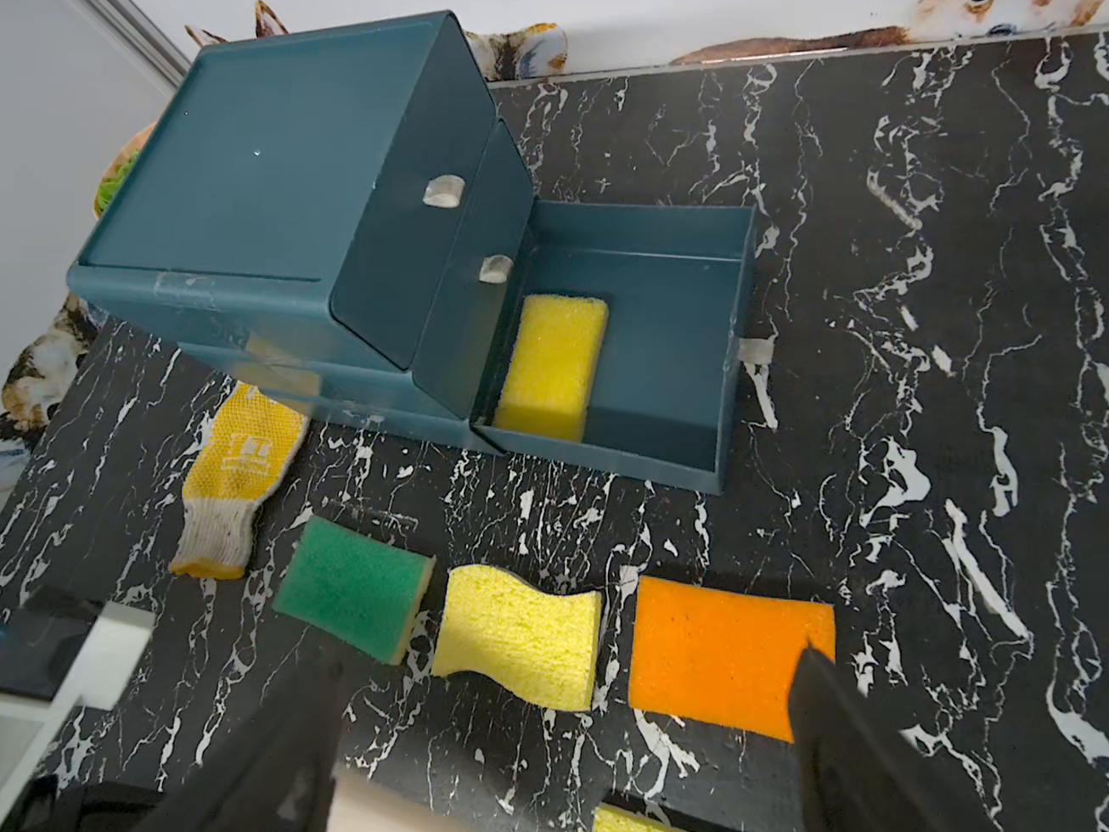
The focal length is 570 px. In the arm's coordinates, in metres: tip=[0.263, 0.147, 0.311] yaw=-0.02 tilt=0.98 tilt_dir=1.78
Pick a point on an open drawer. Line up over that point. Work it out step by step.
Open drawer: pixel (667, 351)
Where the gripper would land: (722, 679)
Error right in the image ~ -0.020 m
Error up in the image ~ 0.212 m
Image right, in the arm's axes = (cos(yaw), sin(yaw)) = (cos(-0.02), sin(-0.02)) = (1.000, -0.020)
Image up, in the arm's axes = (-sin(yaw), cos(yaw)) = (0.020, 1.000)
Move = error right * image right + error up * image up = -0.020 * (1.000, -0.020) + 0.212 * (0.020, 1.000) = (-0.016, 0.212) m
Target = tip + move = (0.263, 0.147) + (-0.016, 0.212) = (0.247, 0.359) m
Distance to move = sqrt((-0.016)**2 + 0.212**2) = 0.213 m
Lined up already (within 0.02 m)? 0.213 >= 0.02, so no
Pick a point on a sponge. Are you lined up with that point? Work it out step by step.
Sponge: pixel (554, 357)
Where the gripper would land: (722, 679)
Error right in the image ~ -0.105 m
Error up in the image ~ 0.208 m
Image right, in the arm's axes = (cos(yaw), sin(yaw)) = (cos(-0.02), sin(-0.02)) = (1.000, -0.020)
Image up, in the arm's axes = (-sin(yaw), cos(yaw)) = (0.020, 1.000)
Move = error right * image right + error up * image up = -0.105 * (1.000, -0.020) + 0.208 * (0.020, 1.000) = (-0.101, 0.210) m
Target = tip + move = (0.263, 0.147) + (-0.101, 0.210) = (0.162, 0.357) m
Distance to move = sqrt((-0.101)**2 + 0.210**2) = 0.233 m
Lined up (within 0.02 m)? 0.233 >= 0.02, so no
